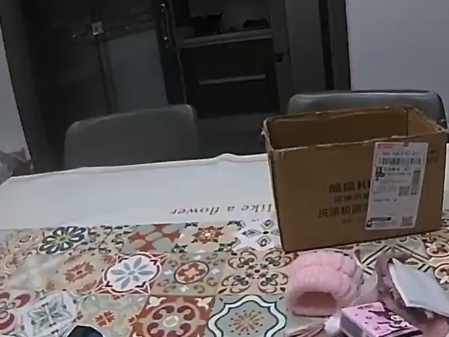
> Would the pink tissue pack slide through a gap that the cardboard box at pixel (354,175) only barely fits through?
yes
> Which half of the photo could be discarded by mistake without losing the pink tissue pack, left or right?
left
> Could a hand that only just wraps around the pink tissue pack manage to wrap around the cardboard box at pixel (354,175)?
no
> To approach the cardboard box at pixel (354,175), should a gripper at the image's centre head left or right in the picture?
right
